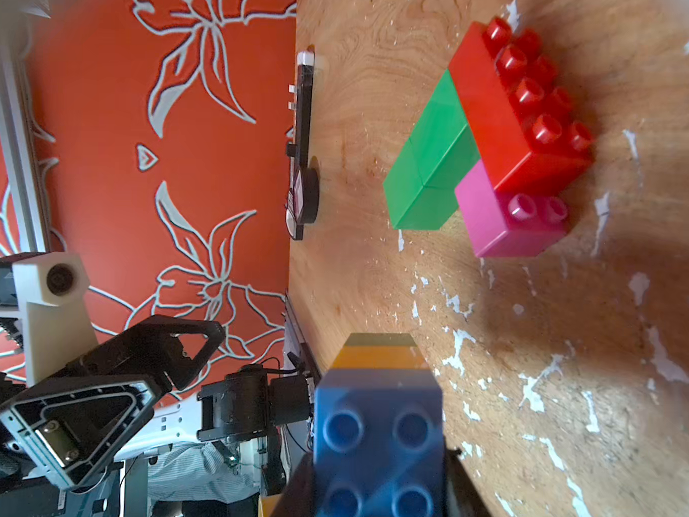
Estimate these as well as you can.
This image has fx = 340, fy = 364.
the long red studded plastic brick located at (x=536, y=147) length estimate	0.068 metres
